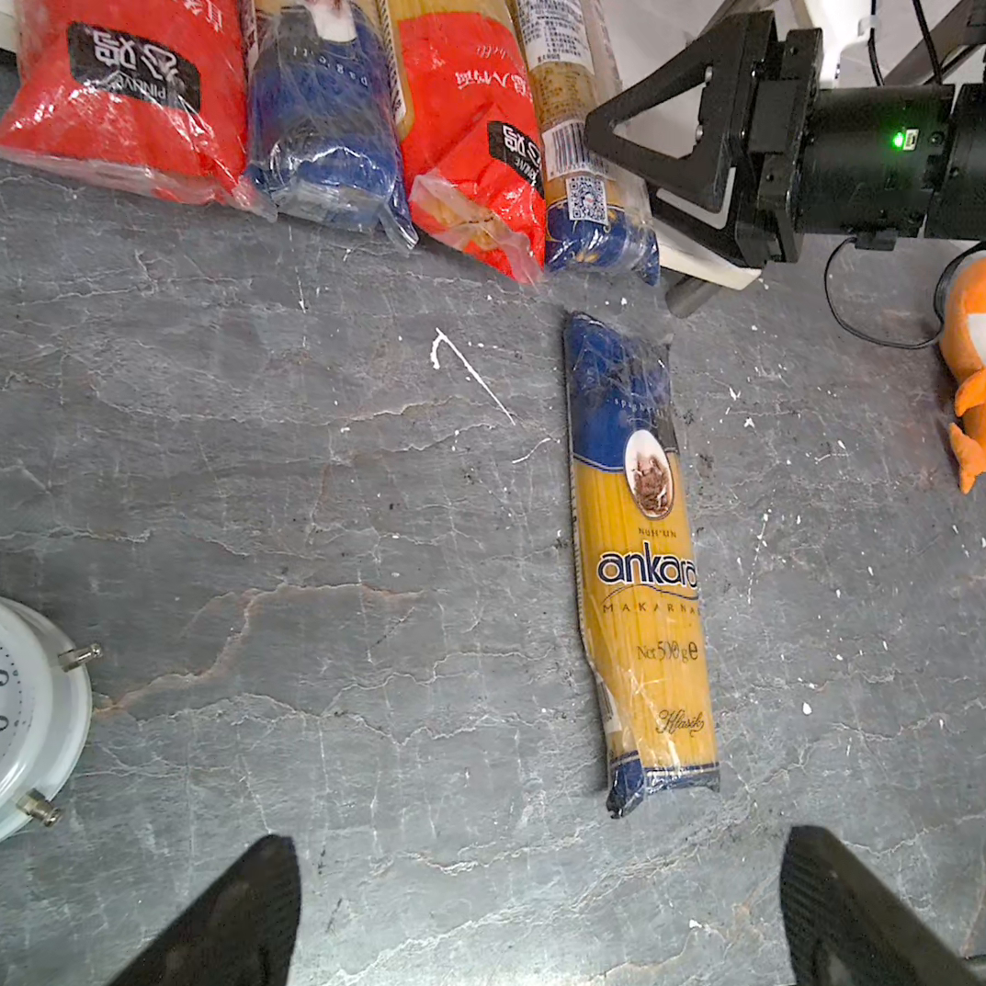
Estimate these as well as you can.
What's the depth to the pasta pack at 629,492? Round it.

The depth is 37 centimeters.

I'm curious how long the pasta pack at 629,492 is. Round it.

That's around 26 centimeters.

